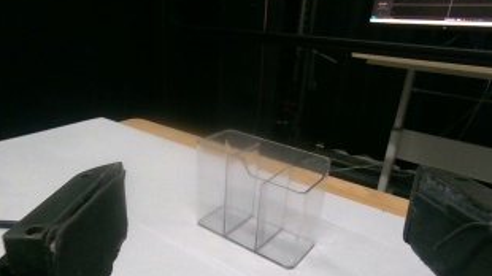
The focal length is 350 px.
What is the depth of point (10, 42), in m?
1.111
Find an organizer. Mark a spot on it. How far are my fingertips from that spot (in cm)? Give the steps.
Where the fingertips would meet: pixel (258, 186), depth ≈ 11.2 cm
Organizer: pixel (270, 210), depth ≈ 32.9 cm
Forward = object depth − fingertip depth = 32.9 − 11.2 = 21.7 cm
Right of the fingertips ≈ 2.9 cm
Down from the fingertips ≈ 3.6 cm
Distance = √(forward² + right² + down²) = √(21.7² + 2.9² + 3.6²) = 22.2 cm
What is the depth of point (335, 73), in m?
2.121
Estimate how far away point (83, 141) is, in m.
0.615
